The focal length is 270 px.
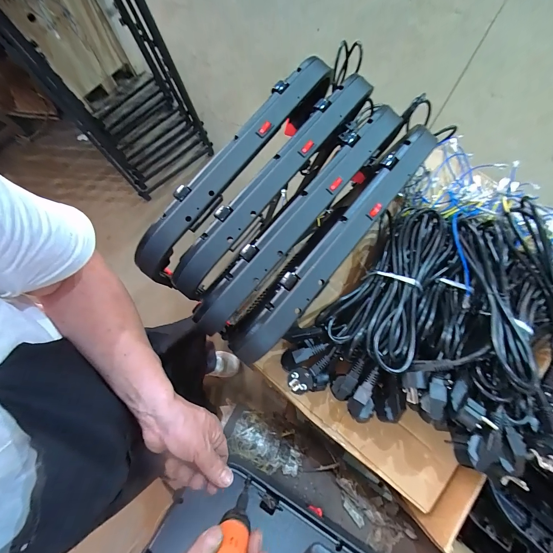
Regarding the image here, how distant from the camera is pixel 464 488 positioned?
0.384 m

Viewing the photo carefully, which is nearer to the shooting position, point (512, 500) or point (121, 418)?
point (121, 418)

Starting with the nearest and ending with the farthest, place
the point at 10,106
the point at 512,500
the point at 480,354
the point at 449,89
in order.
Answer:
the point at 480,354, the point at 512,500, the point at 449,89, the point at 10,106

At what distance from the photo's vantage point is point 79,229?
0.297 meters

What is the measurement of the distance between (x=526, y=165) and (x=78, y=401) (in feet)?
6.828

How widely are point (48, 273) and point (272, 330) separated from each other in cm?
25.2

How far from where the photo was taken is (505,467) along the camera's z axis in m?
0.309

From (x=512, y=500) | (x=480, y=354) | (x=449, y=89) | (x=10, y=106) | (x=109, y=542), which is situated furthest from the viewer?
(x=10, y=106)

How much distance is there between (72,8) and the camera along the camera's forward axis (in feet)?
4.745

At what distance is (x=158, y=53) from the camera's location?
1.383 meters

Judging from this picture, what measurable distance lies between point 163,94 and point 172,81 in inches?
8.29

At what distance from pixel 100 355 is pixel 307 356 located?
0.283m

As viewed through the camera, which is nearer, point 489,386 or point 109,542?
point 489,386

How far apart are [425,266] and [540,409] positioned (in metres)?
0.224

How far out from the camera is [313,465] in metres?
0.479

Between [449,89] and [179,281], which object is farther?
[449,89]

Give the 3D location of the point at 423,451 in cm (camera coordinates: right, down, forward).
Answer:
(22.3, 26.6, 41.6)

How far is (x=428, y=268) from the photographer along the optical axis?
0.427 meters

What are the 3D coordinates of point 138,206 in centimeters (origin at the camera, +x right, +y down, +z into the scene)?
(-77.7, -39.2, 154.0)

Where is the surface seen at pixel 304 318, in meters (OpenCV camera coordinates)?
(0.048, 0.072, 0.465)

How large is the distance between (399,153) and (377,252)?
0.510 feet

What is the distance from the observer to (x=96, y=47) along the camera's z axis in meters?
1.587

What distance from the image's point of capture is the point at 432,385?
35.2cm
